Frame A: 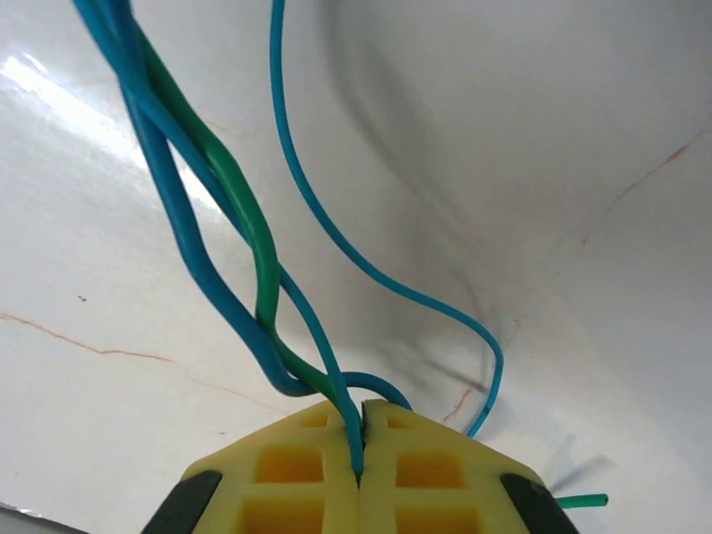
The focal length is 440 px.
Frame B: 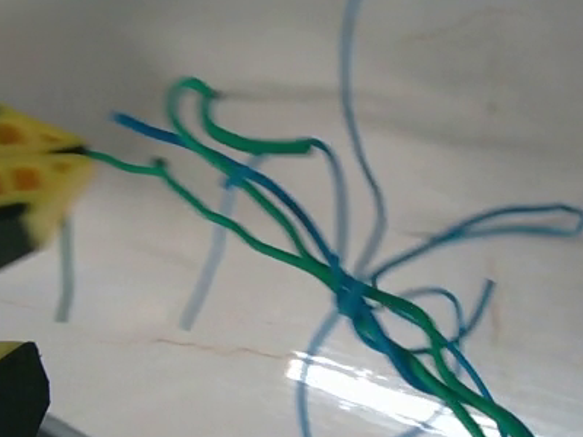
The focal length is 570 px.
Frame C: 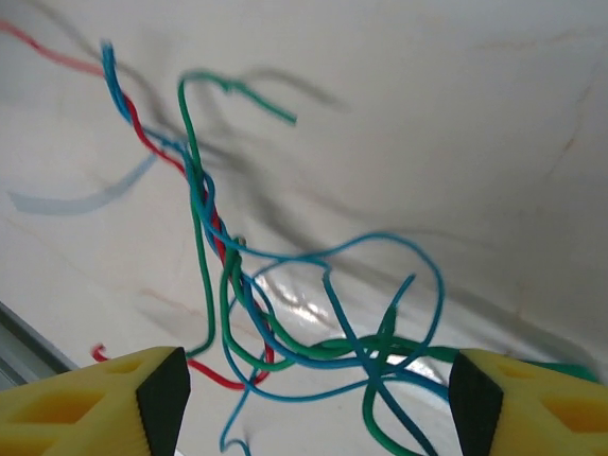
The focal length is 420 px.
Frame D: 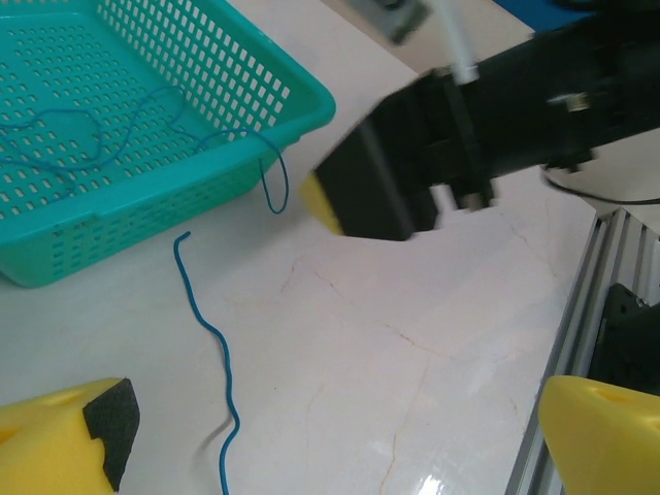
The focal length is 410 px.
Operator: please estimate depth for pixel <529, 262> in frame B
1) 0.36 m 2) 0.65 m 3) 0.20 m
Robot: 3) 0.20 m
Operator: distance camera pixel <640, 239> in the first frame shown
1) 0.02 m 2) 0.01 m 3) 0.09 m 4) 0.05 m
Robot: 3) 0.09 m
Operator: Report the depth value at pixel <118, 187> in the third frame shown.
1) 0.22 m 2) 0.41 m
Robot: 1) 0.22 m
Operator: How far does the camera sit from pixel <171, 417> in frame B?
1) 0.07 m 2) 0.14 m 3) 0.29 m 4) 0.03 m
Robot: 3) 0.29 m
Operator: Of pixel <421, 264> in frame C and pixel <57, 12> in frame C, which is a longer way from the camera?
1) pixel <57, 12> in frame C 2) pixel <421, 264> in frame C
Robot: 1) pixel <57, 12> in frame C
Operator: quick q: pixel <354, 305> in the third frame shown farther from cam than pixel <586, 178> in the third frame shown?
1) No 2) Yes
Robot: 2) Yes
